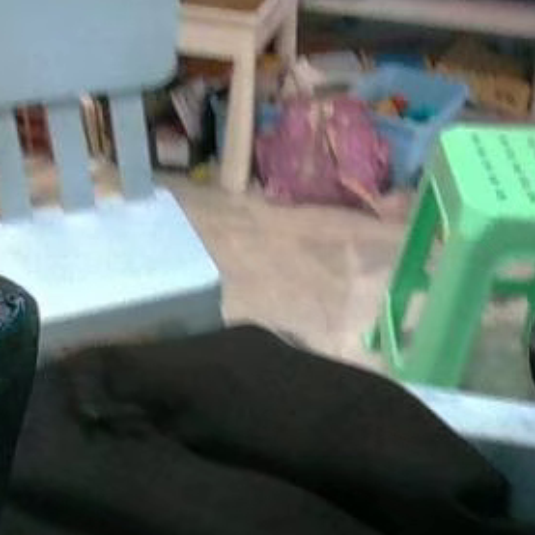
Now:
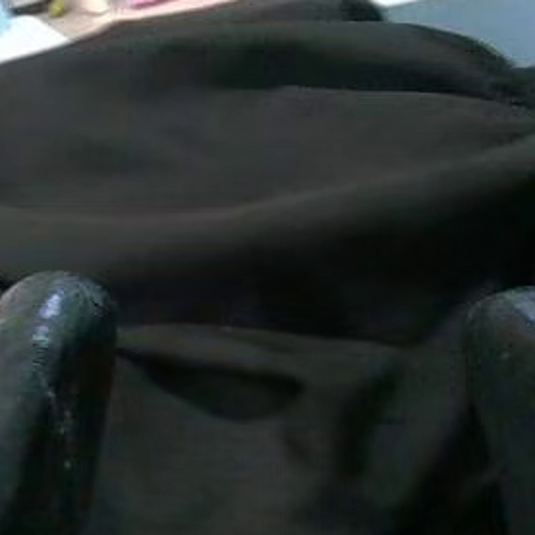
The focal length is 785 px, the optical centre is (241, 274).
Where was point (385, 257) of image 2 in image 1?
out of view
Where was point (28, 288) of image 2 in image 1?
on the gripper
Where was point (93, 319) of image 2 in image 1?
on the gripper
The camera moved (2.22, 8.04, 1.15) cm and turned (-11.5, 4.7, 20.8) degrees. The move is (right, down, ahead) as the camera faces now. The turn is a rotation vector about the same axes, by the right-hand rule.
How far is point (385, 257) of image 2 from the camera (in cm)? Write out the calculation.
Same point in image 1: out of view, so can't triangulate
Depth ≈ 21.9 cm
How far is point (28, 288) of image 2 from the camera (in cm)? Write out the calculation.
Same point in image 1: it moves with the camera, so can't triangulate
Depth ≈ 9.2 cm
